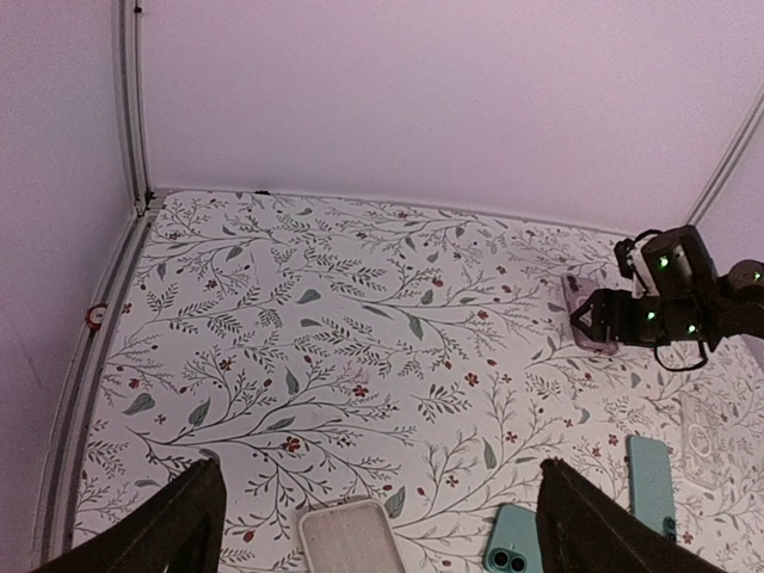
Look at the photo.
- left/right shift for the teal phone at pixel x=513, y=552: Right: 5 in
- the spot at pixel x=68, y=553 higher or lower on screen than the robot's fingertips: Lower
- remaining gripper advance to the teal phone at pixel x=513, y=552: 4 in
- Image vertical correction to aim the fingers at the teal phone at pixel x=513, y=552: Down
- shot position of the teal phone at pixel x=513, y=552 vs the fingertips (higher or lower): Lower
